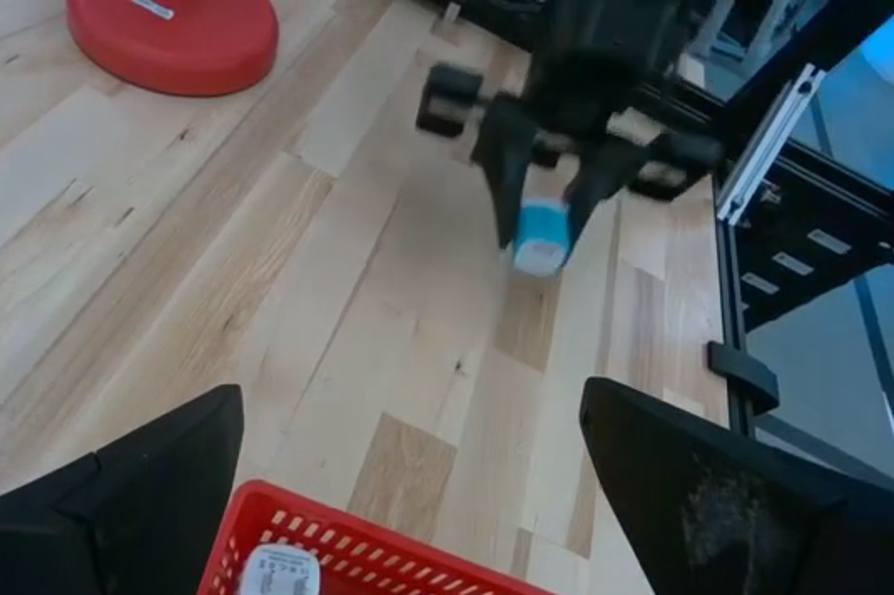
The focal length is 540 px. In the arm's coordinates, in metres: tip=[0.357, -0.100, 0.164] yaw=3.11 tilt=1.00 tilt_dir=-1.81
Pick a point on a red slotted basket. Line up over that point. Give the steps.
Red slotted basket: pixel (378, 567)
Going straight down, the gripper lands at: (288, 542)
Gap right in the image ≈ 0.038 m
Gap up in the image ≈ -0.007 m
Image right, in the arm's axes = (cos(yaw), sin(yaw)) = (cos(3.11), sin(3.11)) = (-1.000, 0.032)
Image up, in the arm's axes = (-sin(yaw), cos(yaw)) = (-0.032, -1.000)
Move = gap right * image right + gap up * image up = 0.038 * (-1.000, 0.032) + (-0.007) * (-0.032, -1.000) = (-0.038, 0.008) m
New position = tip + move = (0.357, -0.100) + (-0.038, 0.008) = (0.319, -0.092) m
Distance to move = sqrt((-0.038)^2 + 0.008^2) = 0.039 m
Lined up already (within 0.02 m)? 0.039 >= 0.02, so no
